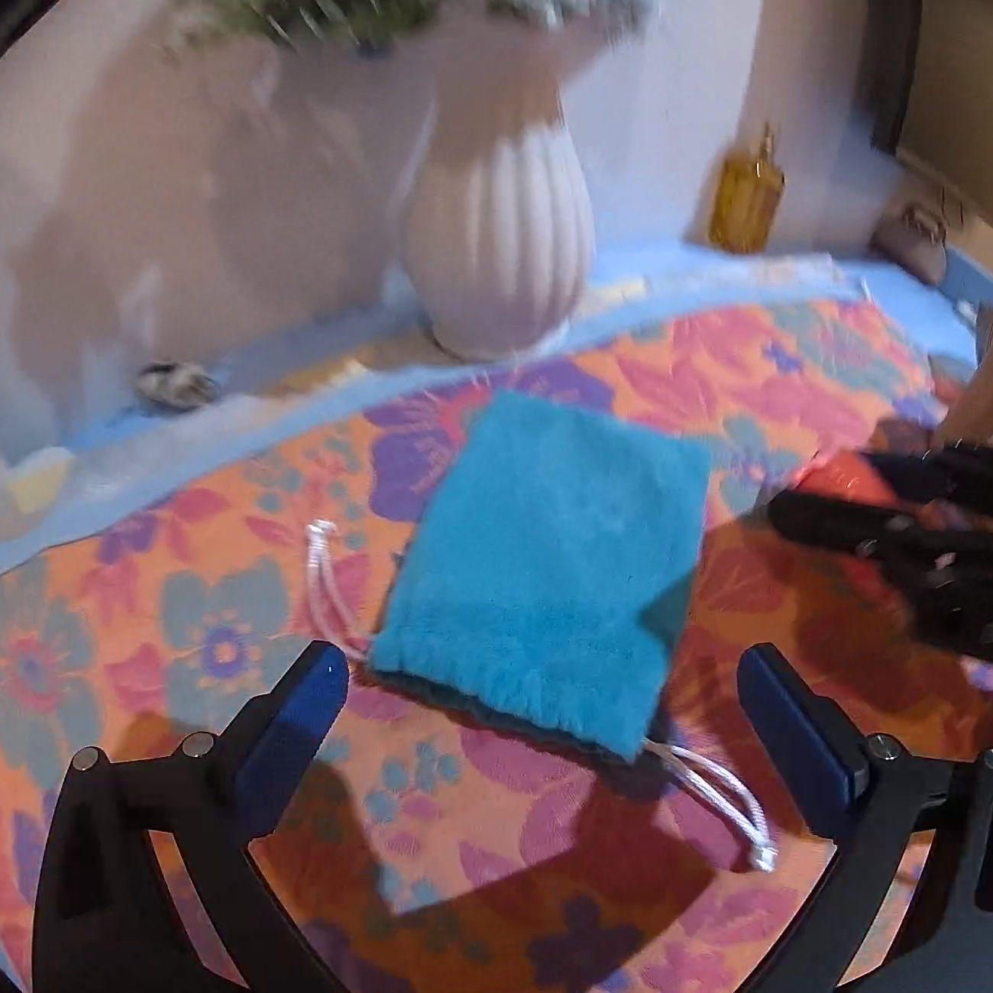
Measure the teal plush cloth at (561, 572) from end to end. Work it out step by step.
True size ≈ 9.3 cm
Edge pixels: (419, 526), (686, 613)
Size in pixels = √((686 − 419)² + (613 − 526)²) = 281 px
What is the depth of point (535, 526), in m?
0.159
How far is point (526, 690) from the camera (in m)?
0.125
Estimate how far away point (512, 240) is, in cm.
16.8
